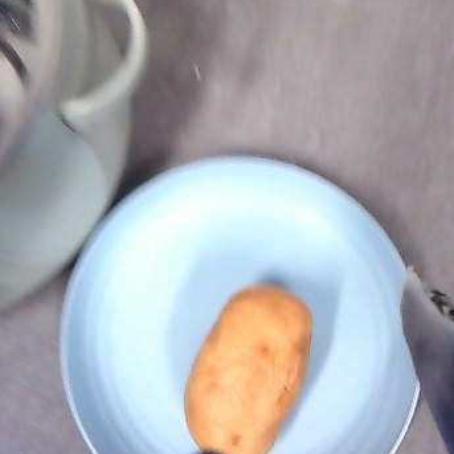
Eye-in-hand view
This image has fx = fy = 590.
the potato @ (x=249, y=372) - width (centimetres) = 5.4
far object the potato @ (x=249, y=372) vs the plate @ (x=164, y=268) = plate
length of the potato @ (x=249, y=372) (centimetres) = 8.8
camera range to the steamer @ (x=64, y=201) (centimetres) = 31.6
